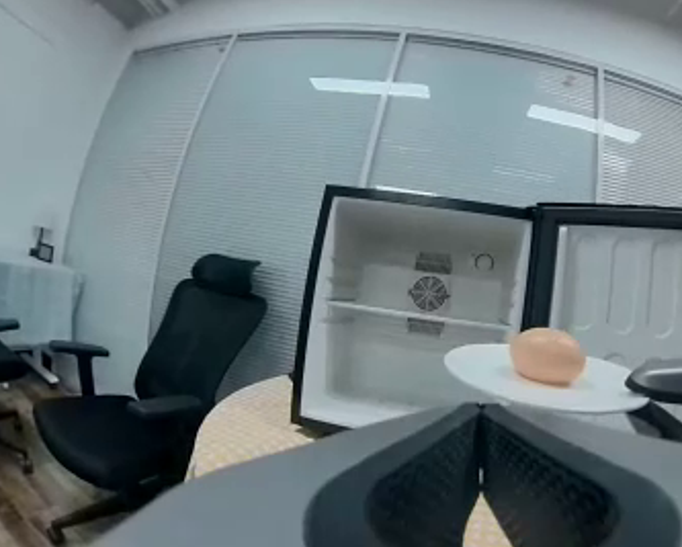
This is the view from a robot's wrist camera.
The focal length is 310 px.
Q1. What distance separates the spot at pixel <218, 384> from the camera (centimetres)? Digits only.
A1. 120.1

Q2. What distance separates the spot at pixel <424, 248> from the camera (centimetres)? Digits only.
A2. 73.0

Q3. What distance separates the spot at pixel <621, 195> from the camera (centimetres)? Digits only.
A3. 99.0

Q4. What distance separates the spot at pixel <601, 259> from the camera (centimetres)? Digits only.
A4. 34.5

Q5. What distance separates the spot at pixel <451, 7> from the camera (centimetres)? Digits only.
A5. 134.3

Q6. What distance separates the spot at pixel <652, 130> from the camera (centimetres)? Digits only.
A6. 93.7

